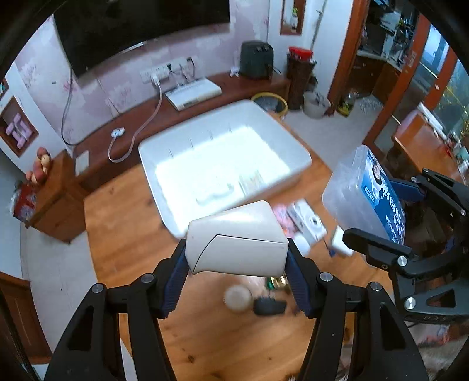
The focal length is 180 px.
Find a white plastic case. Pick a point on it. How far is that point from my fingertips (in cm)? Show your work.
Where the fingertips would meet: pixel (234, 242), depth ≈ 13.1 cm
White plastic case: pixel (237, 237), depth ≈ 10.3 cm
Forward = object depth - fingertip depth = 10.3 - 13.1 = -2.8 cm
Right of the fingertips ≈ 0.2 cm
Down from the fingertips ≈ -1.0 cm
Straight-line distance = √(forward² + right² + down²) = √((-2.8)² + 0.2² + (-1.0)²) = 3.0 cm
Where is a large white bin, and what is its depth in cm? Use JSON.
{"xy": [223, 158], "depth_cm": 42.1}
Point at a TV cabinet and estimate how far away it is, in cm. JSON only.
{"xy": [188, 114], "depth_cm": 92.6}
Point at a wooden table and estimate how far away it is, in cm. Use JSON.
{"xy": [123, 223], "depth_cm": 34.7}
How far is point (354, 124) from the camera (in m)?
1.420
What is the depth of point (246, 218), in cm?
10.9
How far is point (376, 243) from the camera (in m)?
0.096
